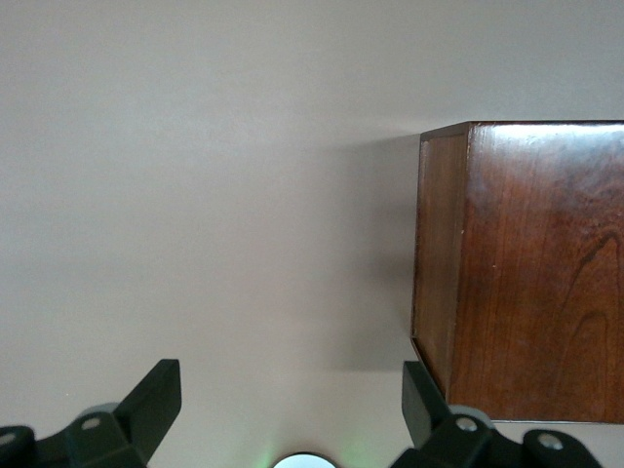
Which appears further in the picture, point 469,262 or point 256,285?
point 256,285

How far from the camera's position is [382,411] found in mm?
685

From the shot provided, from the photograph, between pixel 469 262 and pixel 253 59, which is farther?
pixel 253 59

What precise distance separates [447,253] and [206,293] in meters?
0.406

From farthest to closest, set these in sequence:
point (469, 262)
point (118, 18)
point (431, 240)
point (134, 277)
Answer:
point (134, 277)
point (118, 18)
point (431, 240)
point (469, 262)

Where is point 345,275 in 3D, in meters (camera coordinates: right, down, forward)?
(0.051, 0.062, 0.633)

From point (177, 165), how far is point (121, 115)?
0.379 feet

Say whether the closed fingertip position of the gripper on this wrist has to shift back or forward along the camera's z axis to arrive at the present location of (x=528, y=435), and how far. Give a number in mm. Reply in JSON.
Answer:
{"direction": "back", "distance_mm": 48}

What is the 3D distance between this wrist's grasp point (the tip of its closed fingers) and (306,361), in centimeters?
52.8

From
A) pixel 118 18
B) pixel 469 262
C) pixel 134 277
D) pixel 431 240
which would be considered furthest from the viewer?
pixel 134 277

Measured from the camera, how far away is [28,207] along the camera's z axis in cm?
63.0

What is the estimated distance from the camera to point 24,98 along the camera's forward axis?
23.36 inches

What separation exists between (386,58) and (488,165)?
0.272 metres

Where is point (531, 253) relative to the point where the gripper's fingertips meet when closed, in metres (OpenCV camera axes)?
(0.243, -0.045, 0.238)

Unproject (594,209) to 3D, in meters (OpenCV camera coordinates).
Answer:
(0.291, -0.030, 0.390)

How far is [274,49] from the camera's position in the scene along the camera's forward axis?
56.5 centimetres

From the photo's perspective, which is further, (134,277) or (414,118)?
(134,277)

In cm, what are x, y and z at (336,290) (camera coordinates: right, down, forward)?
(3.7, 8.8, 63.9)

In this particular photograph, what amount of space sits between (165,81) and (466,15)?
461 mm

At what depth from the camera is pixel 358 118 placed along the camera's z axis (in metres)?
0.581

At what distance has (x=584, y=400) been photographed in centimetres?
43.5

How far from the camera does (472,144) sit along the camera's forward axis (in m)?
0.382

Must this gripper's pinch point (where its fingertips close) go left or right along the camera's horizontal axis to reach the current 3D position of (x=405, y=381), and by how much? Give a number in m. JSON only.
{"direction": "right", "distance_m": 0.048}

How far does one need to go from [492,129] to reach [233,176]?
386 mm

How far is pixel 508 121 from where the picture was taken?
379 millimetres

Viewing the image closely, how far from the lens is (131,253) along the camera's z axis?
641 mm

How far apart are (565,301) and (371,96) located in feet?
1.244
